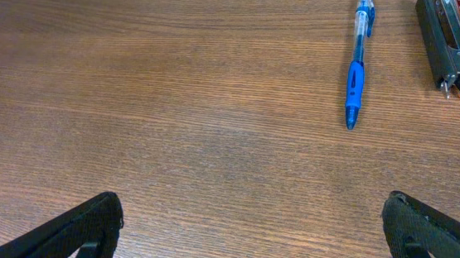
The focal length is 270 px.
If you had to point to where the stapler is, would you point right or left of centre? -> Right
Coming at the stapler from the side nearest the gripper: is that from the left or right in the image? -> Left
